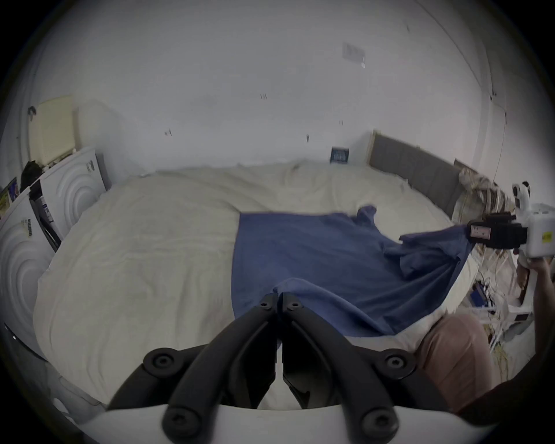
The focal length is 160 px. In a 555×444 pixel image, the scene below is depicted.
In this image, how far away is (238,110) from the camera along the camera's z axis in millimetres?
886

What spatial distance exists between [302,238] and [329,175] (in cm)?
59.7

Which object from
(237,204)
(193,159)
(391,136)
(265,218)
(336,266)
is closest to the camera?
(336,266)

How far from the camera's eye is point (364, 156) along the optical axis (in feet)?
4.256

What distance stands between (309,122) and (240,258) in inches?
42.99

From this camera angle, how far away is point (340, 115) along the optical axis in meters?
1.043

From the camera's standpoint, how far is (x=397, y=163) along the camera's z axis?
932mm

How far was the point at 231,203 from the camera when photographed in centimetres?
56.7

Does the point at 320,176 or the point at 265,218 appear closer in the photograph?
the point at 265,218

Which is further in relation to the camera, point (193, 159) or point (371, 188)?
point (193, 159)

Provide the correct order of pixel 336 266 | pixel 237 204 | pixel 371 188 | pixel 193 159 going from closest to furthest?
1. pixel 336 266
2. pixel 237 204
3. pixel 371 188
4. pixel 193 159

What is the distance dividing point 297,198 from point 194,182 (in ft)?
1.615

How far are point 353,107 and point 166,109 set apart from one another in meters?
1.357

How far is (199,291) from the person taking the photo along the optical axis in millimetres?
300

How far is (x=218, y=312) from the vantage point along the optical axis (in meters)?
0.270

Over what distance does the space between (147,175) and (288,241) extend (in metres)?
1.018

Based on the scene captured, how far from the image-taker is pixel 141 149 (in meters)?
0.823

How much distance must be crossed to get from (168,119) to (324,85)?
1.102 meters

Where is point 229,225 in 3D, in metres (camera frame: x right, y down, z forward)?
(-0.141, 0.010, 0.471)

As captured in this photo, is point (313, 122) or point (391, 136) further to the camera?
point (391, 136)

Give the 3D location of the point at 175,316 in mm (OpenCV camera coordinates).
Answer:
(-199, 183, 246)

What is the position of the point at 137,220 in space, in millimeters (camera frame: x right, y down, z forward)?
(-507, -9, 456)

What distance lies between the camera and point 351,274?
0.337 m
